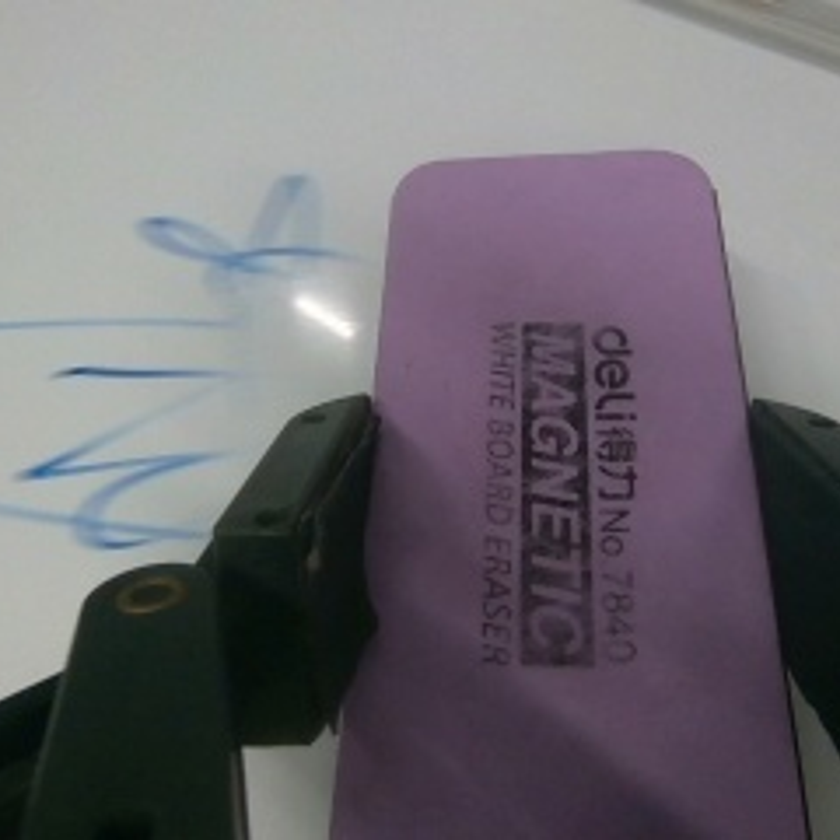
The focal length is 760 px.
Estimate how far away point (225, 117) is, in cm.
16.9
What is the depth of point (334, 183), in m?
0.158
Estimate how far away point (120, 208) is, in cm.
15.9
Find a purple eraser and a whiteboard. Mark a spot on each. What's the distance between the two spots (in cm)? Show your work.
Purple eraser: at (568, 708), depth ~ 7.6 cm
Whiteboard: at (68, 187), depth ~ 16.2 cm
Difference across the image ~ 12.5 cm
Depth difference = 16.2 - 7.6 = 8.6 cm
Distance = sqrt(difference across the image**2 + depth difference**2) = sqrt(12.5**2 + 8.6**2) = 15.2 cm
